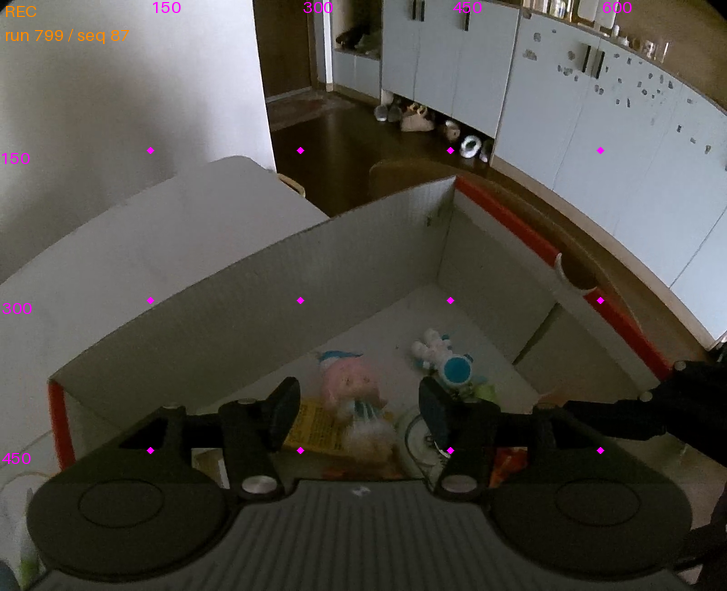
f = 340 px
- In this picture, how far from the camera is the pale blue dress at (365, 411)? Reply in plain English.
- Approximately 14.1 centimeters.
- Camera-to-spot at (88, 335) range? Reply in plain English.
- Around 25.0 centimeters.
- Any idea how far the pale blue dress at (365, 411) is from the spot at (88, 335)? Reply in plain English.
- I'd say 28.7 centimeters.
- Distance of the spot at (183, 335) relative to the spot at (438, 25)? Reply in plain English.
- Roughly 205.8 centimeters in a straight line.
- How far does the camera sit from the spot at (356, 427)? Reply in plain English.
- The camera is 14.3 centimeters from the spot at (356, 427).
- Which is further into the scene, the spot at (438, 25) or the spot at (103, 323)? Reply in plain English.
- The spot at (438, 25), I'd say.
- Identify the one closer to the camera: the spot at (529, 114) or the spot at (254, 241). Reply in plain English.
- Should be the spot at (254, 241).
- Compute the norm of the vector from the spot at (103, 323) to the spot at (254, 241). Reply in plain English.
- 17.5 centimeters
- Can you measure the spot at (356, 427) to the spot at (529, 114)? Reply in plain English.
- Close to 176.3 centimeters.
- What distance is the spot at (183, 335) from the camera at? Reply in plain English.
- 15.9 centimeters or so.
